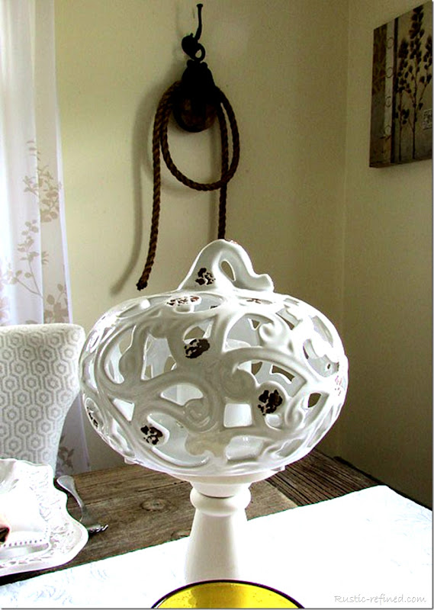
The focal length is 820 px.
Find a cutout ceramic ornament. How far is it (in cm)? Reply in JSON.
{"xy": [215, 383], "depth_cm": 78.9}
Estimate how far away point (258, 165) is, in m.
2.28
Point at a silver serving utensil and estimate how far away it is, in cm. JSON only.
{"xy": [83, 507], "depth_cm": 115.6}
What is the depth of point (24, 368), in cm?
146.5
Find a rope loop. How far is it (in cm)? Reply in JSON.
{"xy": [179, 175], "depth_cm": 205.3}
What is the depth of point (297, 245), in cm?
238.1
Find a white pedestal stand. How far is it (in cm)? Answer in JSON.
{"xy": [220, 531], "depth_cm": 86.5}
